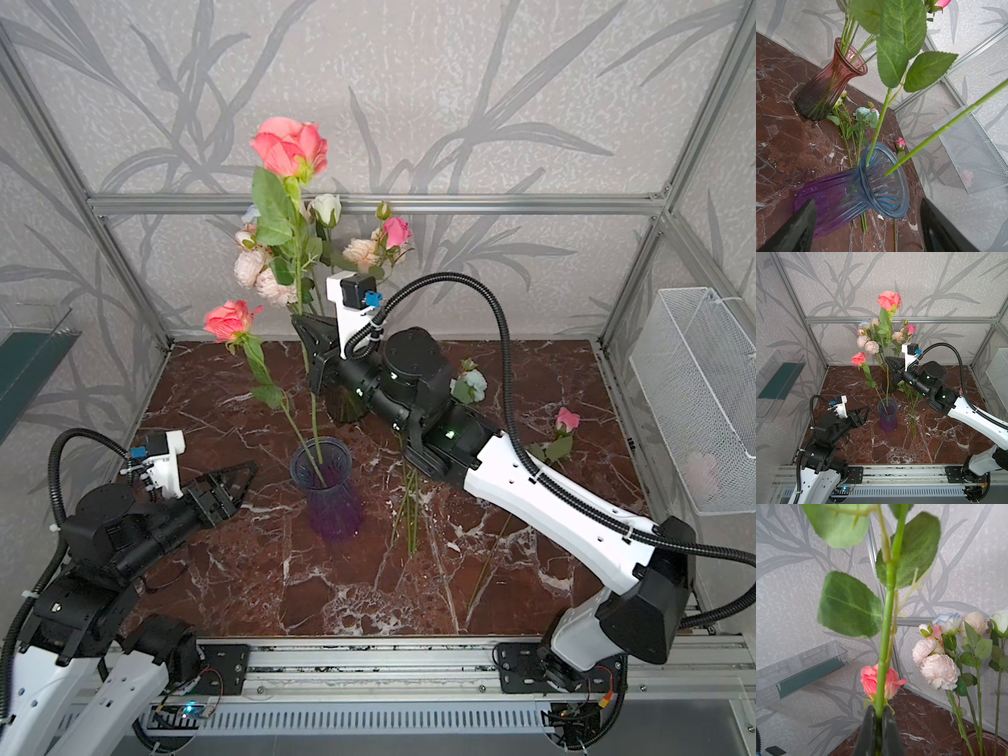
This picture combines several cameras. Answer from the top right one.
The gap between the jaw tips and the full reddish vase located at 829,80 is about 322 mm.
